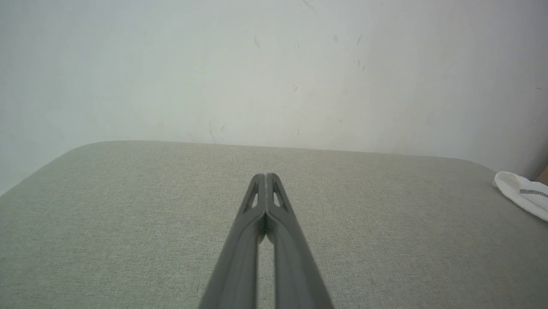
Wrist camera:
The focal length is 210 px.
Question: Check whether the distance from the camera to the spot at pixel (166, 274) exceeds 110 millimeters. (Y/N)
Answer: Y

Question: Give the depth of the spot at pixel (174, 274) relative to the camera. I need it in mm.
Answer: About 206 millimeters

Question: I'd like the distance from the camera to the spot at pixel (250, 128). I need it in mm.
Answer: About 629 millimeters

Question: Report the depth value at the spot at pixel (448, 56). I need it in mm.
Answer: About 581 millimeters

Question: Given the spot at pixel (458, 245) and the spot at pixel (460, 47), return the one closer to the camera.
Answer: The spot at pixel (458, 245)

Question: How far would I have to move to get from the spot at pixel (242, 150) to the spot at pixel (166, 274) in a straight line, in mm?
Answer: About 283 millimeters

